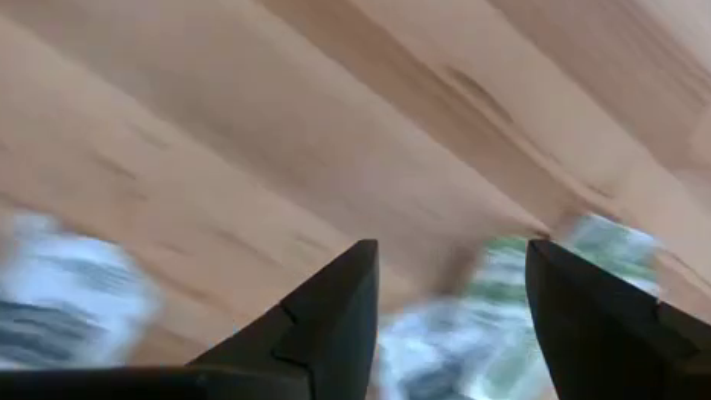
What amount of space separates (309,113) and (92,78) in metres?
0.06

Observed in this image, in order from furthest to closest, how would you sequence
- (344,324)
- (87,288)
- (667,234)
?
1. (667,234)
2. (87,288)
3. (344,324)

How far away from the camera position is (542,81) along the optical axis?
6.15 inches

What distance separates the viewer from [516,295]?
0.18 meters

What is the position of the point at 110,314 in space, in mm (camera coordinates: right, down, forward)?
(-76, 35, 166)

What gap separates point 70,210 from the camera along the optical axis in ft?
0.51

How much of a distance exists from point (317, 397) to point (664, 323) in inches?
1.86

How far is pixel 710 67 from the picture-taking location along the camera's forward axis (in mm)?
161

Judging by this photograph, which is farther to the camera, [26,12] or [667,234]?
[667,234]

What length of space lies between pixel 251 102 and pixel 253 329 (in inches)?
3.68

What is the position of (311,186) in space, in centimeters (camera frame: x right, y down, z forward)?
(-1.3, -0.5, 16.0)

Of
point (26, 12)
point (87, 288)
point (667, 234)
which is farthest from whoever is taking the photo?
point (667, 234)

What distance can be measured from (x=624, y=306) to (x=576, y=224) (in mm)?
114

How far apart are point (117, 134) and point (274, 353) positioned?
110 mm

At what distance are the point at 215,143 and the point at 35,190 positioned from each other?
0.168ft

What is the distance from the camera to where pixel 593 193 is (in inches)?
6.77

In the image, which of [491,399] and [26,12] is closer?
[26,12]

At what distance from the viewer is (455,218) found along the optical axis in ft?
0.55

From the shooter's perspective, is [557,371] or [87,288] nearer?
[557,371]

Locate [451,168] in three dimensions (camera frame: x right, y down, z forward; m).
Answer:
(0.032, -0.011, 0.163)

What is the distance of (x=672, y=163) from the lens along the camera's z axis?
6.76 inches

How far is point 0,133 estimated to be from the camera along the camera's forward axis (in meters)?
0.14

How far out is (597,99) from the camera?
0.526 ft
